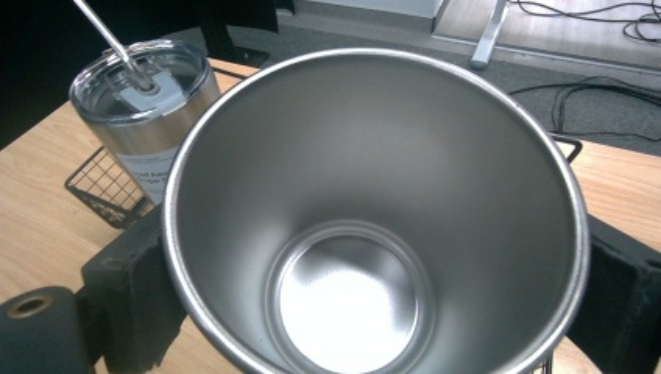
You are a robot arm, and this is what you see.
[request] How much greater is the camera distance to the metal straw seen at [111, 41] than to the open steel cup seen at [374, 211], in cm? Format: JSON
[reply] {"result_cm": 9.6}
[request] Now find how far the open steel cup seen at [374, 211] is from the metal straw seen at [111, 41]. Use cm. Format: JSON
[reply] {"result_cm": 20.3}
[request] How far away does pixel [342, 273] sit from the point where this was shot, in cm? Format: JSON
[reply] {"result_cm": 11.1}
[request] From the camera's point of view, is pixel [328, 61] or pixel [368, 35] farther away? Format: JSON
[reply] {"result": "pixel [368, 35]"}
[request] 6 cm — is pixel [354, 225] closer than that to the camera? Format: JSON
[reply] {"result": false}
[request] Let me know the depth of pixel [30, 156]. Use cm. Format: JSON
[reply] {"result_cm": 43.0}
[request] In this picture, how far from the camera is pixel [66, 215], in cm? Format: JSON
[reply] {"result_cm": 36.7}
